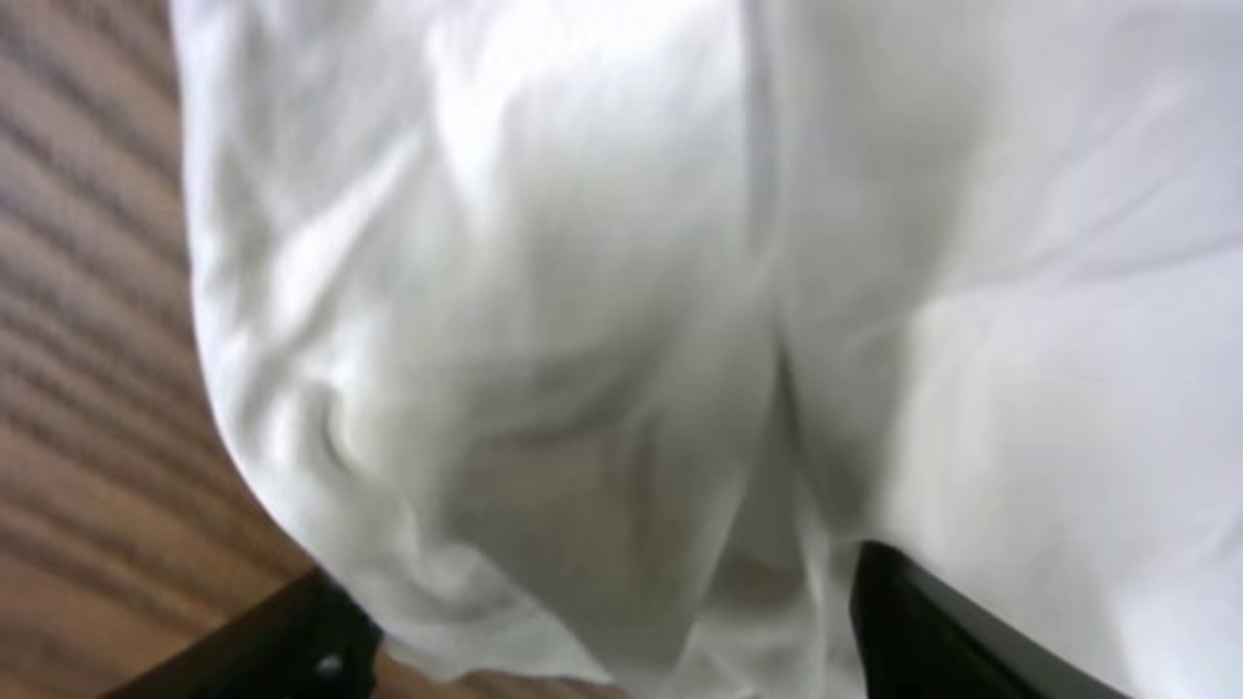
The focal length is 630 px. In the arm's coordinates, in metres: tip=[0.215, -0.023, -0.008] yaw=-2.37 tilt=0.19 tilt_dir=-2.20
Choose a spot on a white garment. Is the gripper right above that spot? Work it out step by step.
White garment: at (709, 288)
Going straight down, the gripper lands at: (609, 550)
Gap right in the image ≈ 0.014 m
Gap up in the image ≈ 0.043 m
Image right, in the arm's axes = (cos(yaw), sin(yaw)) = (cos(-2.37), sin(-2.37)) = (-0.717, -0.697)
Image up, in the arm's axes = (-sin(yaw), cos(yaw)) = (0.697, -0.717)
Move = gap right × image right + gap up × image up = 0.014 × (-0.717, -0.697) + 0.043 × (0.697, -0.717) = (0.020, -0.041) m
Target = tip + move = (0.215, -0.023) + (0.020, -0.041) = (0.235, -0.064) m
Distance to move = √(0.020² + (-0.041)²) = 0.046 m
Lined up (within 0.02 m)? 0.046 ≥ 0.02, so no
